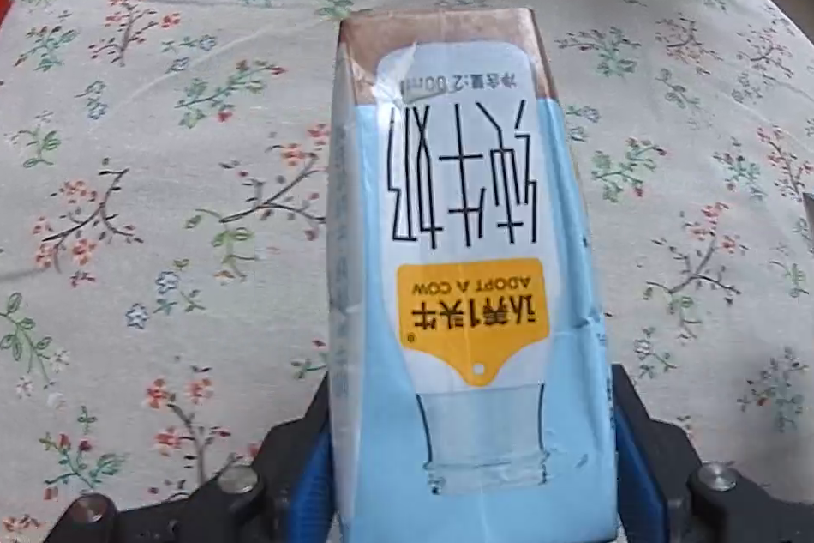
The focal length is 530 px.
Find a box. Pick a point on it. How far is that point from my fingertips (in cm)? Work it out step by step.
Where the fingertips would meet: at (473, 383), depth ≈ 13.1 cm
Box: at (470, 373), depth ≈ 8.4 cm
Forward = object depth − fingertip depth = 8.4 − 13.1 = -4.7 cm
Right of the fingertips ≈ 0.0 cm
Down from the fingertips ≈ -1.4 cm
Distance = √(forward² + right² + down²) = √((-4.7)² + 0.0² + (-1.4)²) = 4.9 cm
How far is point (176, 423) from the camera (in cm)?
16.2
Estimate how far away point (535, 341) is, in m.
0.086
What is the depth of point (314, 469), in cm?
8.0
